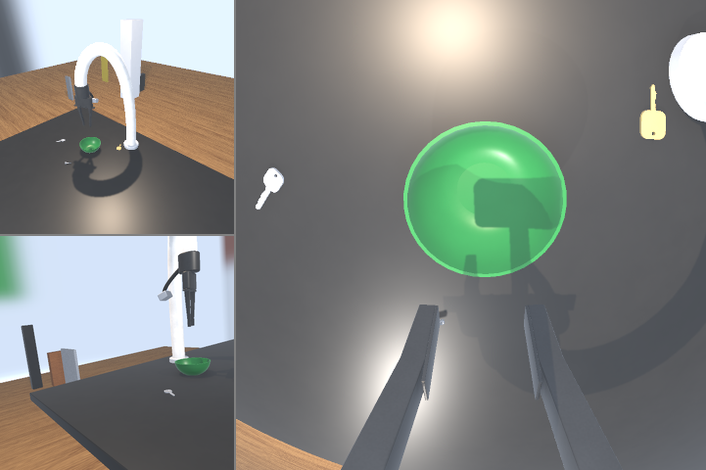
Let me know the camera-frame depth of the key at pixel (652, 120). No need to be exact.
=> 0.25 meters
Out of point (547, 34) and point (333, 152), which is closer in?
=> point (547, 34)
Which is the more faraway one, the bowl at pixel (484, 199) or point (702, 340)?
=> point (702, 340)
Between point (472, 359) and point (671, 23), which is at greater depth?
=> point (472, 359)
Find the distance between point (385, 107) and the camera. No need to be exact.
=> 0.26 meters
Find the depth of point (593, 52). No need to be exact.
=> 0.24 meters
